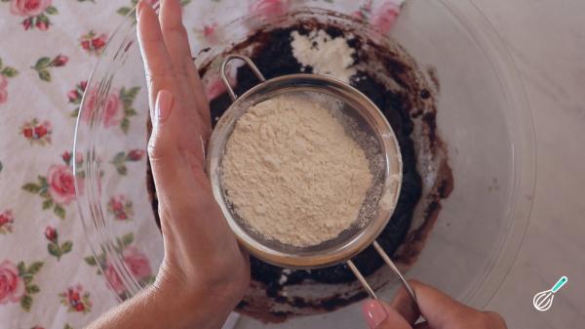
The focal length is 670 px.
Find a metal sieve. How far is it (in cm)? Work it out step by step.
Pixel: (355, 127)
Endpoints: (240, 55), (415, 303)
Span in the image = √((415 - 240)² + (303 - 55)²) = 304 px
True span ≈ 19.9 cm
Depth = focal length × true span / span in the image = 670 × 19.9 / 304 = 43.9 cm
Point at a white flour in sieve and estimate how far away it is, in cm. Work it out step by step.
Pixel: (294, 172)
Endpoints: (246, 113), (343, 228)
Span in the image = √((343 - 246)² + (228 - 113)²) = 150 px
True span ≈ 9.5 cm
Depth = focal length × true span / span in the image = 670 × 9.5 / 150 = 42.4 cm
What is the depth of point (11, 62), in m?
0.478
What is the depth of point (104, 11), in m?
0.475
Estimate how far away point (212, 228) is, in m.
0.379
